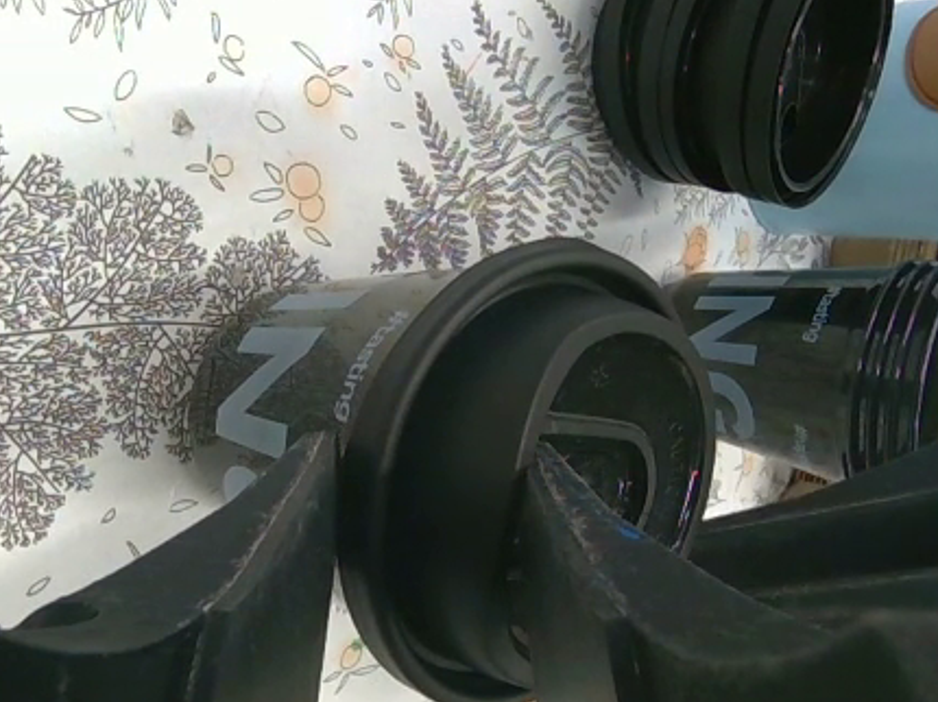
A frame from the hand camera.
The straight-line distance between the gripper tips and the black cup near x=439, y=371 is 0.02m.
